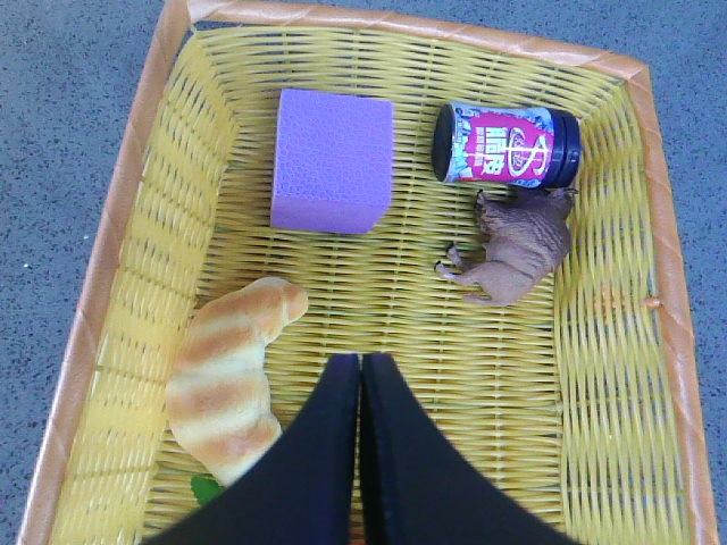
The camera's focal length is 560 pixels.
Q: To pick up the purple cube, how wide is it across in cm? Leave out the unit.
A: 6.1
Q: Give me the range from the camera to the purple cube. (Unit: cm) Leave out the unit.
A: 29.0
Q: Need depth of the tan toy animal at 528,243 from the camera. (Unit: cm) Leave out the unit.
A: 32.2
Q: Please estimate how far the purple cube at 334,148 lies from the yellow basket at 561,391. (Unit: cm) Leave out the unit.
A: 19.0
